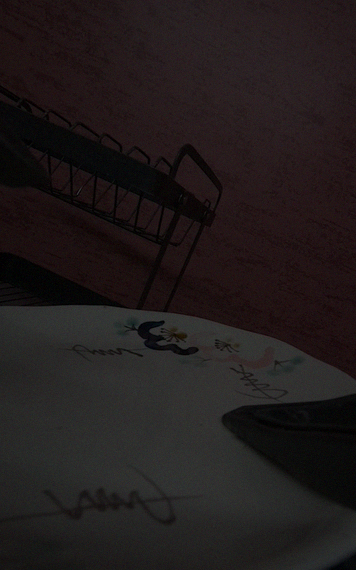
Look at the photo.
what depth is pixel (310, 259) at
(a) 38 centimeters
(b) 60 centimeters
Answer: (b) 60 centimeters
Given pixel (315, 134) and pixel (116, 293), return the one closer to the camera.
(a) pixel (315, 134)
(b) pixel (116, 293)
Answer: (a) pixel (315, 134)
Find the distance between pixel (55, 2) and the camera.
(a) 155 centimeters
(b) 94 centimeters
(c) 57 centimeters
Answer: (c) 57 centimeters
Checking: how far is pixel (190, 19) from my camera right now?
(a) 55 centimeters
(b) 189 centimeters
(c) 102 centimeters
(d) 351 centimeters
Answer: (a) 55 centimeters
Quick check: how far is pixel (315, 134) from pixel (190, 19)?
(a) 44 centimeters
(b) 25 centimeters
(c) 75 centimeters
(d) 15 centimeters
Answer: (b) 25 centimeters
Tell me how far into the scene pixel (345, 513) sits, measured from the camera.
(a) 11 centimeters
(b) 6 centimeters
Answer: (b) 6 centimeters
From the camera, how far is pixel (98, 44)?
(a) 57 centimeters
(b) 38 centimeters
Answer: (a) 57 centimeters
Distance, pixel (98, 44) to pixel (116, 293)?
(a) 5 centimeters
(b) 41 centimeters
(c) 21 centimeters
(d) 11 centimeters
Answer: (b) 41 centimeters
